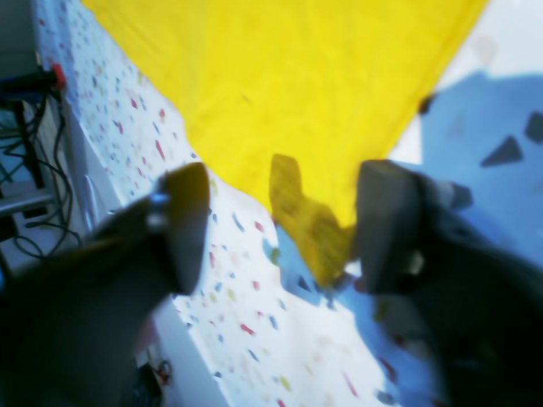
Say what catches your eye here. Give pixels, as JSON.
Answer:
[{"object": "yellow cloth", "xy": [313, 232]}]

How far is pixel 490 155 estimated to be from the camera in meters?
0.073

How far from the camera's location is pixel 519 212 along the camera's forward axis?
7.2 centimetres

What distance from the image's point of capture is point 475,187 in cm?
7.7

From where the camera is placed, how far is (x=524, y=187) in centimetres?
6.9

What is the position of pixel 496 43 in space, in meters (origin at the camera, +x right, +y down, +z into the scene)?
(0.049, -0.035, 0.065)

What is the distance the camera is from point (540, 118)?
0.207 ft

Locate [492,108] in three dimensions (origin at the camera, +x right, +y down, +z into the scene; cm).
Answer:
(5.2, -2.2, 6.9)

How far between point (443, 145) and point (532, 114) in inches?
0.79

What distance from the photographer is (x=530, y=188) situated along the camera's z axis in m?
0.069

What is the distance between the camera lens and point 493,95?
6.8 cm

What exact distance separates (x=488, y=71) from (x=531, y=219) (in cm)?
3.6

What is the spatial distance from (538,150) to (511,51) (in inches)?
0.89

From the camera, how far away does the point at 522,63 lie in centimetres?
6.3
